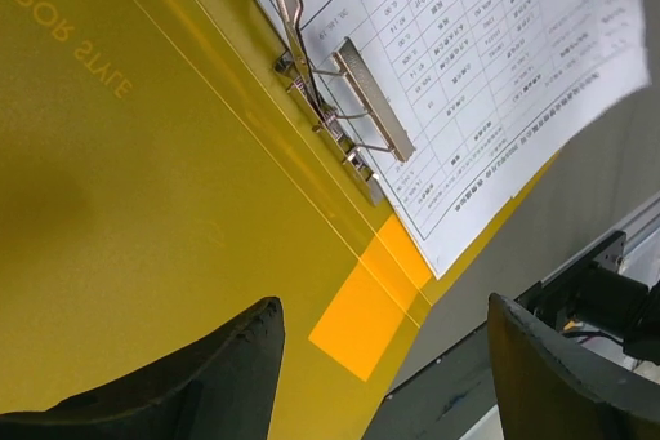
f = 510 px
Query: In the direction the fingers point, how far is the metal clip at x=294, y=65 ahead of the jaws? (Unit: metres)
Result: 0.113 m in the pointing direction.
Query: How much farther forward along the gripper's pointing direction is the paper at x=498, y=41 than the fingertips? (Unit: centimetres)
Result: About 20.2 cm.
